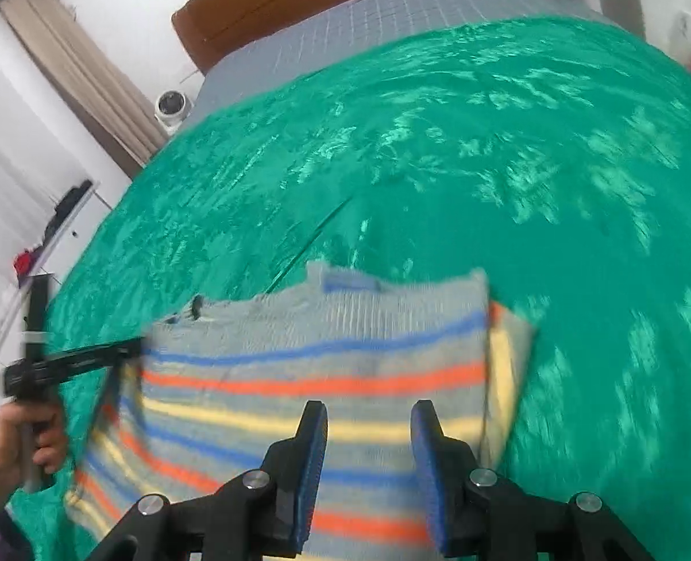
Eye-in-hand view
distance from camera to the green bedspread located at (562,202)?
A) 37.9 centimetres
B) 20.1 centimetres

B

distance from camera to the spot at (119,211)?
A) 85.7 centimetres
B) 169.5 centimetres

A

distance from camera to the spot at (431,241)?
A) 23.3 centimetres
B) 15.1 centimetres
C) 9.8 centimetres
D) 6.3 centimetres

A

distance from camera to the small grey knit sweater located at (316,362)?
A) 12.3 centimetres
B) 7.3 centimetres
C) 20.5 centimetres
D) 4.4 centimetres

C

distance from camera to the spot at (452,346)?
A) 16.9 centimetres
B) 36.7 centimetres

A

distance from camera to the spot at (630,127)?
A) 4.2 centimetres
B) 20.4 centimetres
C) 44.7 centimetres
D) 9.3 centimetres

B

